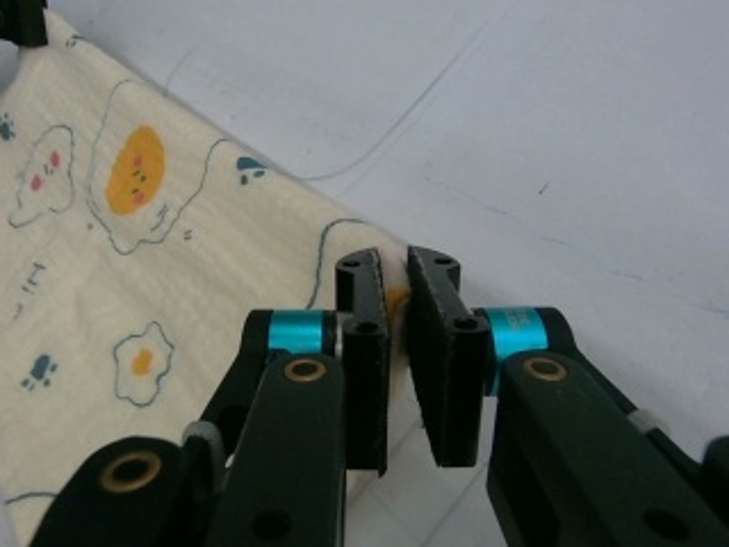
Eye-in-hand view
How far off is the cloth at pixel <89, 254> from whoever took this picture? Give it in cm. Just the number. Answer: 21.2
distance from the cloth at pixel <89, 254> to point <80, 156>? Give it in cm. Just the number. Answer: 5.9
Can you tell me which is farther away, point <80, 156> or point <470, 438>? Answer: point <80, 156>
